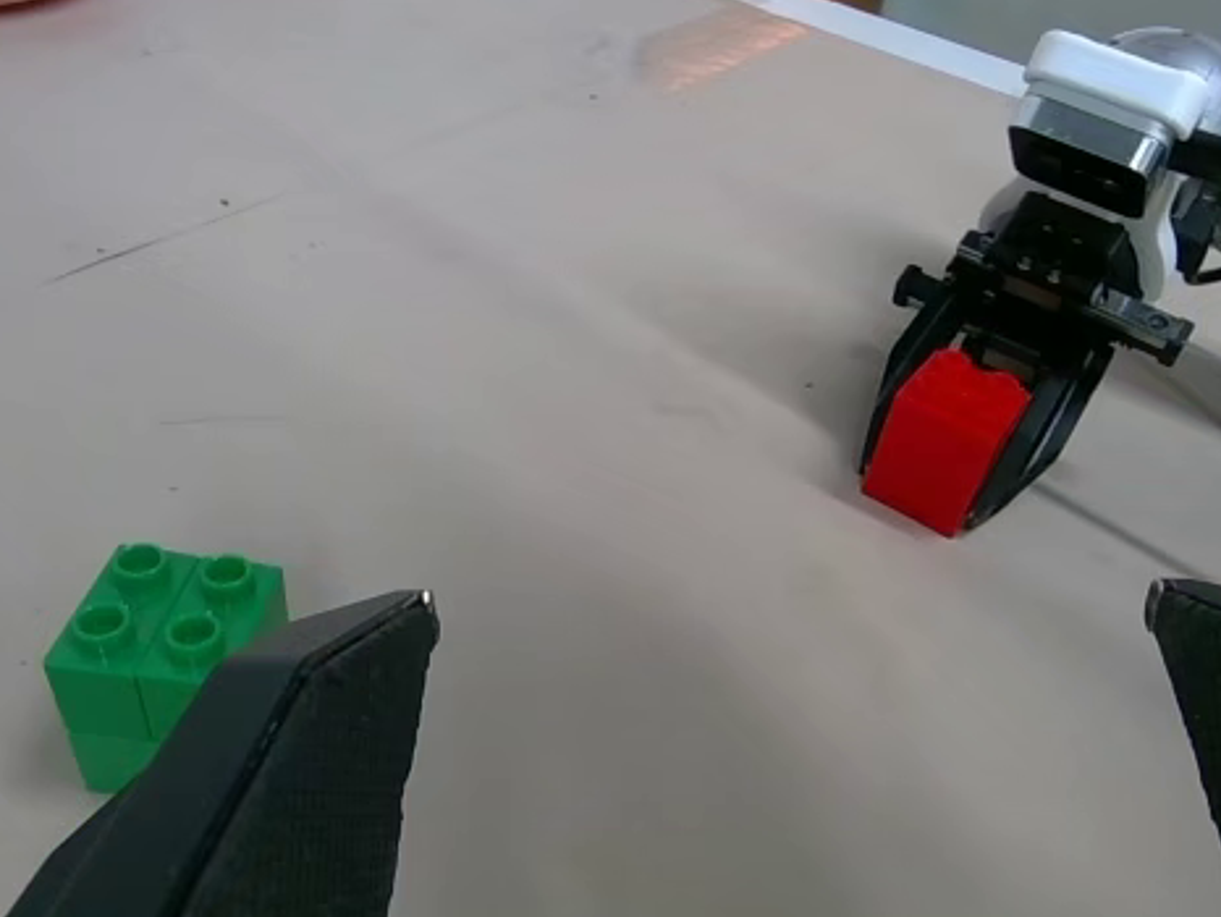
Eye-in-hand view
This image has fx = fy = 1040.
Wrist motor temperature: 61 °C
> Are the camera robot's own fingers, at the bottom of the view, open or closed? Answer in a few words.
Open, spread wide apart
> Give me the width of the red cube at x=947, y=441, please. Measure in centimetres. Format: JSON
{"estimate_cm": 3.2}
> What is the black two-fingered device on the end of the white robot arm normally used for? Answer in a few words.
Gripping and picking up objects
> Need depth of the red cube at x=947, y=441 from the camera. Measure in centimetres. Format: JSON
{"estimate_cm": 29.0}
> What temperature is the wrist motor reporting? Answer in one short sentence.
The wrist motor is reporting 61 °C.
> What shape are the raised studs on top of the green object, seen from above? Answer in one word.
Round
> Longest side of the red cube at x=947, y=441 — how long, in centimetres? Format: JSON
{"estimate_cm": 4.7}
